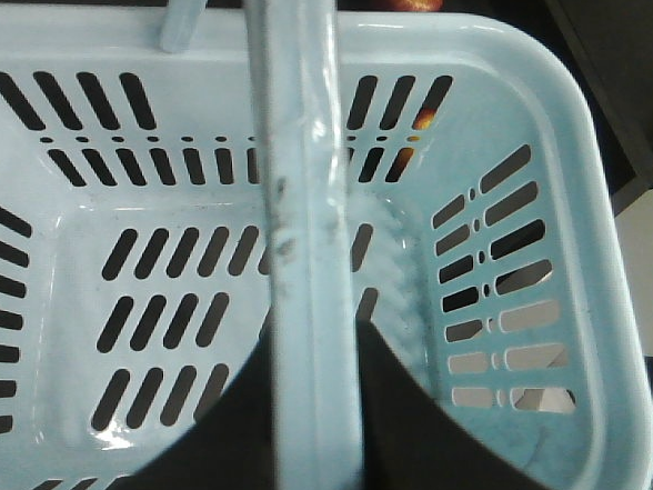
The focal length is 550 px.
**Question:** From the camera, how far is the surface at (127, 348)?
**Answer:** roughly 314 millimetres

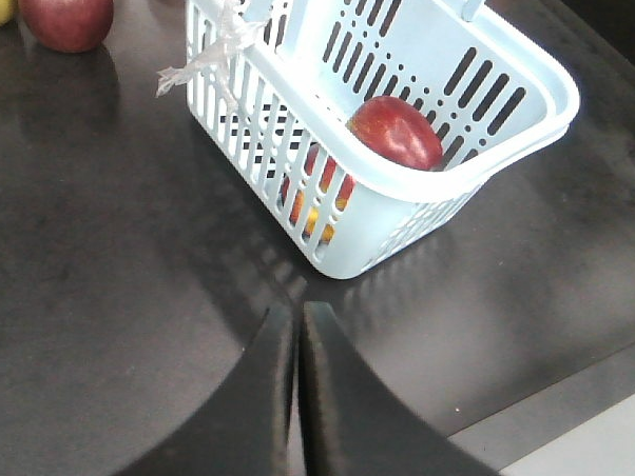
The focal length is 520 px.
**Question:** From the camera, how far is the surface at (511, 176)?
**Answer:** roughly 516 millimetres

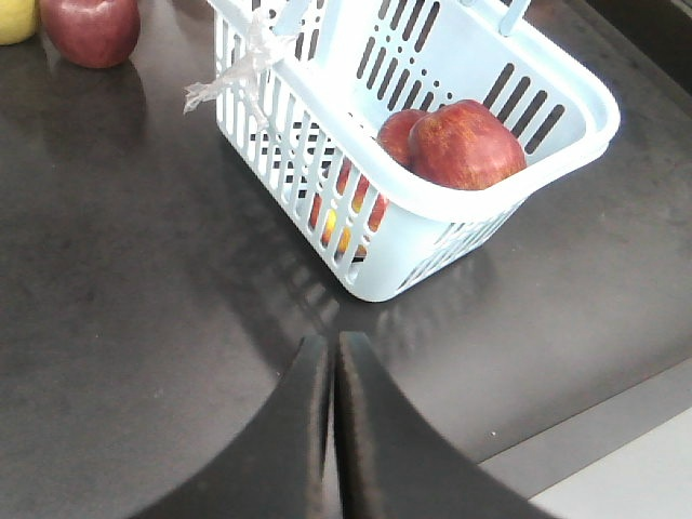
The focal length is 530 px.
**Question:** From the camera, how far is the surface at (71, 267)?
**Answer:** roughly 355 millimetres

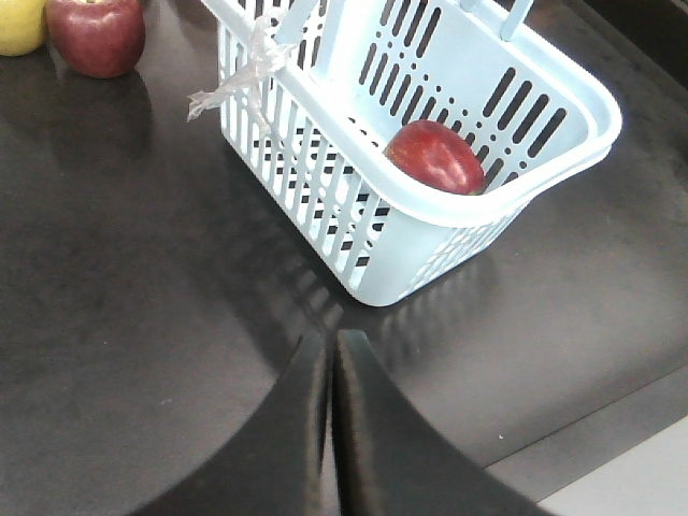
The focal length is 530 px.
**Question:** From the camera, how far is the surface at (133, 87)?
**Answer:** roughly 480 millimetres

